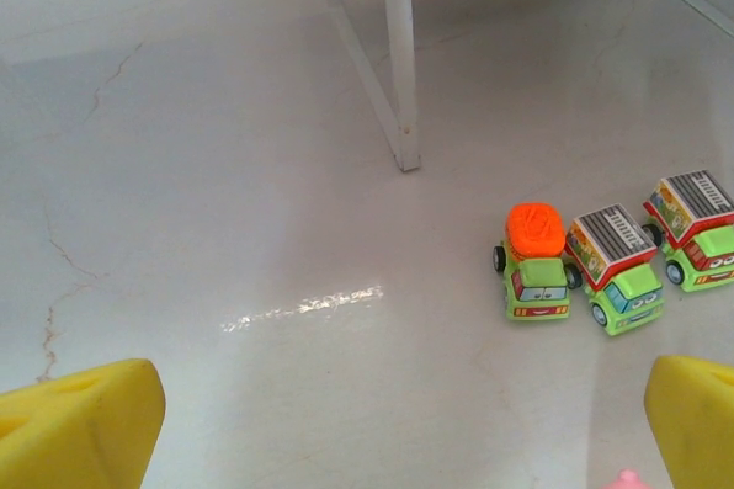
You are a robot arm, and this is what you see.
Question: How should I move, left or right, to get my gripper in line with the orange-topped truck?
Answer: right

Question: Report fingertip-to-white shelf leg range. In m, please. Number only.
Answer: 0.177

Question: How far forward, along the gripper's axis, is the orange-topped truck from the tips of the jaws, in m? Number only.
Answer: 0.119

